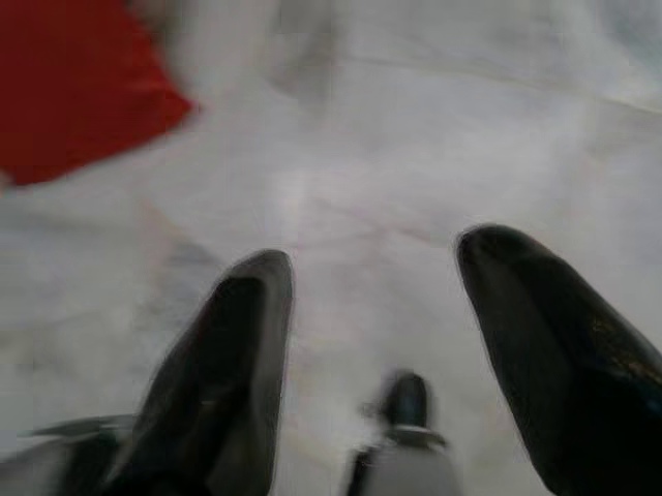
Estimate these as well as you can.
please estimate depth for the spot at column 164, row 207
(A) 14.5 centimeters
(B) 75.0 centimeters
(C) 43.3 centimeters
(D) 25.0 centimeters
(B)
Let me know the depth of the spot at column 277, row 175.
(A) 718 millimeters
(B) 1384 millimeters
(A)
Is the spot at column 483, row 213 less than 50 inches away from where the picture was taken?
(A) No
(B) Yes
(B)
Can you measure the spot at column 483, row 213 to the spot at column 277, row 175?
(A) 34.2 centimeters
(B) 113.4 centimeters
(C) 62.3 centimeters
(A)
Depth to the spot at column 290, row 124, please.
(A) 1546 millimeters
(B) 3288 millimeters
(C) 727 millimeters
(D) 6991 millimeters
(C)
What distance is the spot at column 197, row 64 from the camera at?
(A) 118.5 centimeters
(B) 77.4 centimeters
(B)
